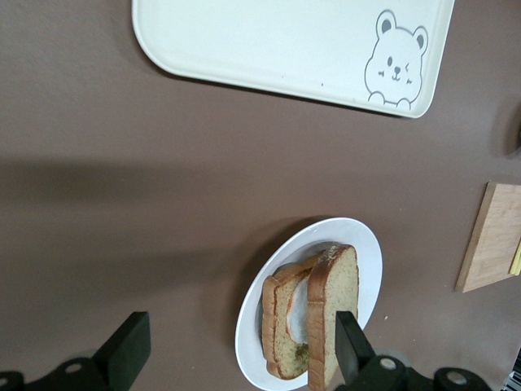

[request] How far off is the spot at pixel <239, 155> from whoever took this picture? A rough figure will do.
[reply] From the lens, the spot at pixel <239, 155> is about 30 cm away.
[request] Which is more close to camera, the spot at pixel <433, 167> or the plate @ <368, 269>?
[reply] In the comparison between the spot at pixel <433, 167> and the plate @ <368, 269>, the closer to the camera is the plate @ <368, 269>.
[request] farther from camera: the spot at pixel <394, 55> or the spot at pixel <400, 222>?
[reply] In terms of distance to the camera, between the spot at pixel <394, 55> and the spot at pixel <400, 222> the larger belongs to the spot at pixel <400, 222>.
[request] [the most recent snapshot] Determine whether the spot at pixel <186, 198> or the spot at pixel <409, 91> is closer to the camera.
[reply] Of the spot at pixel <186, 198> and the spot at pixel <409, 91>, the lower depth value goes to the spot at pixel <186, 198>.
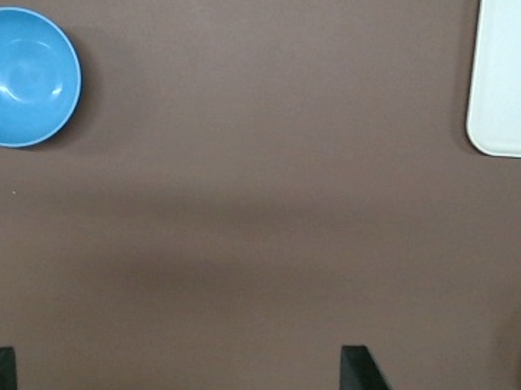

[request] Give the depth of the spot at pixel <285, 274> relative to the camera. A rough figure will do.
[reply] The camera sees the spot at pixel <285, 274> at a depth of 62 cm.
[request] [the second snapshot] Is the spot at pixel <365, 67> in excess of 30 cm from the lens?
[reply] yes
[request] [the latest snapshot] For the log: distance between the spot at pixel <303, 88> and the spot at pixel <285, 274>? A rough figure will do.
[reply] Straight-line distance, the spot at pixel <303, 88> to the spot at pixel <285, 274>: 20 cm.
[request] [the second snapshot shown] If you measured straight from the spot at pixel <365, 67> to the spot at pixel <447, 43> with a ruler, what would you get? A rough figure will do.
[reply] The vector from the spot at pixel <365, 67> to the spot at pixel <447, 43> has a length of 9 cm.
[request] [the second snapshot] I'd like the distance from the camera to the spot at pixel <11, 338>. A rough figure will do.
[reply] Along the camera's viewing axis, the spot at pixel <11, 338> is 61 cm out.
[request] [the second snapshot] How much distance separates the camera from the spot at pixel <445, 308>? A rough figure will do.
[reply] The spot at pixel <445, 308> sits 64 cm from the camera.
